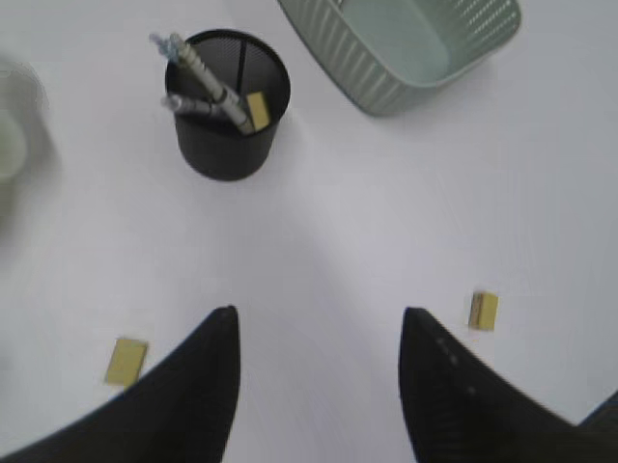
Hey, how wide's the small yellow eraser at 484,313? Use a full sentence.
Edge to edge, the small yellow eraser at 484,313 spans 2.0 centimeters.
